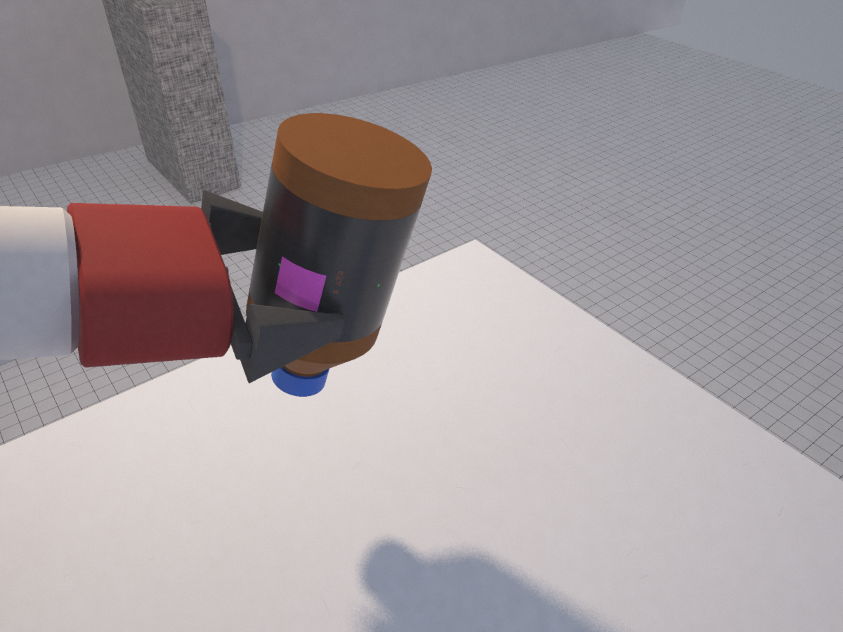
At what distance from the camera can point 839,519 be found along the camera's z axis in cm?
40.1

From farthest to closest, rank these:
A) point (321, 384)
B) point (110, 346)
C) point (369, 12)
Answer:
point (369, 12)
point (321, 384)
point (110, 346)

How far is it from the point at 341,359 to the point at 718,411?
0.285 metres

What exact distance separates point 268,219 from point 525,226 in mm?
2201

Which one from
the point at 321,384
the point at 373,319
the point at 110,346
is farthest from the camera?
the point at 321,384

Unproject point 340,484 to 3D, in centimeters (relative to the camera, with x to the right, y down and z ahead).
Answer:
(-5.1, 10.5, 42.3)

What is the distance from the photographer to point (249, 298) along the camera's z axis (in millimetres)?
329

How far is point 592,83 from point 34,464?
3.535 metres

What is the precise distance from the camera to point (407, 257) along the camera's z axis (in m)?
2.287

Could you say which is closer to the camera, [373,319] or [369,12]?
[373,319]

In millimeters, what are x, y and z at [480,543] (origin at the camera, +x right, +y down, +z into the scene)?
(34, 131, 390)

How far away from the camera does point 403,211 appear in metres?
0.288

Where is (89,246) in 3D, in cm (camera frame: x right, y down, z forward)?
(-13.0, -2.7, 26.6)

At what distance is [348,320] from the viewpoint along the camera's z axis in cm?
31.2

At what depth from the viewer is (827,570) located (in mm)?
376

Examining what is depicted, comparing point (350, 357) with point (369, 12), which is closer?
point (350, 357)

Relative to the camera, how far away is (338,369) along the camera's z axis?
1.653ft

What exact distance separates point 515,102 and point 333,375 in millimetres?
3079

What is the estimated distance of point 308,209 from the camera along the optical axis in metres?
0.278

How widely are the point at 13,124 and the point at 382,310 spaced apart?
294.9cm

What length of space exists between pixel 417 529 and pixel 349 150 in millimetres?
225

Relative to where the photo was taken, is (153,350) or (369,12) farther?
(369,12)

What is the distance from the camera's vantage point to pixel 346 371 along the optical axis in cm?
50.2
